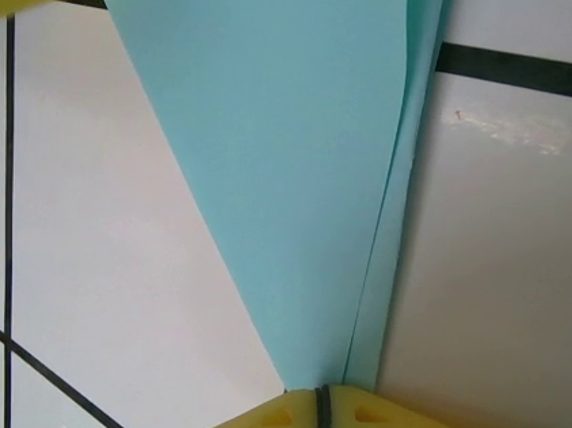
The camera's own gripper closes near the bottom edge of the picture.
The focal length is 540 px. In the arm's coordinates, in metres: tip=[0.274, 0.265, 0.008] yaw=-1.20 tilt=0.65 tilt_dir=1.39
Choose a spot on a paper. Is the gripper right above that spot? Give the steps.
Paper: pixel (263, 35)
Where the gripper would land: (334, 415)
Offset right in the image ≈ -0.010 m
Offset up in the image ≈ 0.066 m
Image right, in the arm's axes = (cos(yaw), sin(yaw)) = (cos(-1.20), sin(-1.20)) = (0.362, -0.932)
Image up, in the arm's axes = (-sin(yaw), cos(yaw)) = (0.932, 0.362)
Move = offset right * image right + offset up * image up = -0.010 * (0.362, -0.932) + 0.066 * (0.932, 0.362) = (0.058, 0.033) m
New position = tip + move = (0.274, 0.265) + (0.058, 0.033) = (0.332, 0.298) m
Distance to move = sqrt(0.058^2 + 0.033^2) = 0.067 m
Lined up (within 0.02 m)? 0.067 >= 0.02, so no
